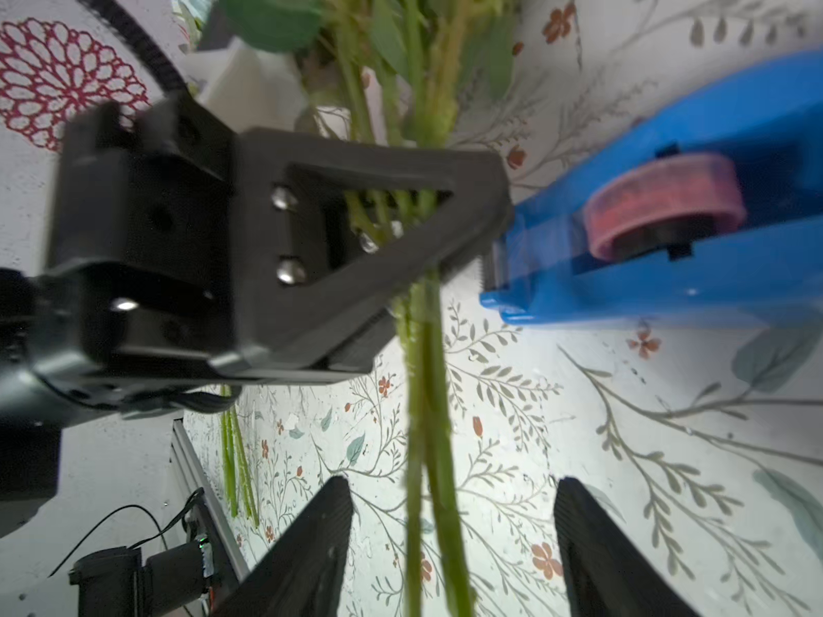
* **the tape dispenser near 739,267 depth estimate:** 0.08 m
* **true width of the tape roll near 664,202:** 0.02 m
